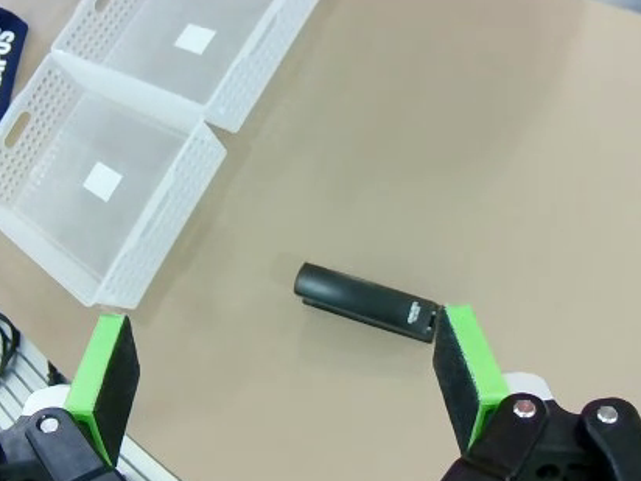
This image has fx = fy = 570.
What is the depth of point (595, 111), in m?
0.454
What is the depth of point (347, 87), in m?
0.567
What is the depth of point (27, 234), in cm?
61.4
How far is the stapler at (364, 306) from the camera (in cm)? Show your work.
True size ≈ 3.2 cm
Edges: (360, 321), (372, 282)
Apparent size = √((372 - 360)² + (321 - 282)²) = 41 px
Depth = focal length · true size / apparent size = 570 · 3.2 / 41 = 44.5 cm
